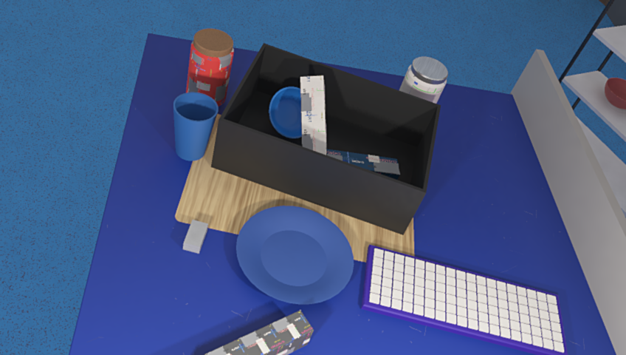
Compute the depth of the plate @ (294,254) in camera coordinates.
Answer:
Roughly 106.8 cm
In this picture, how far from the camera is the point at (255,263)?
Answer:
Roughly 103.0 cm
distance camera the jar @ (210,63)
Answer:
Roughly 118.7 cm
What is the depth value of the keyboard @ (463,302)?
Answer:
Roughly 106.5 cm
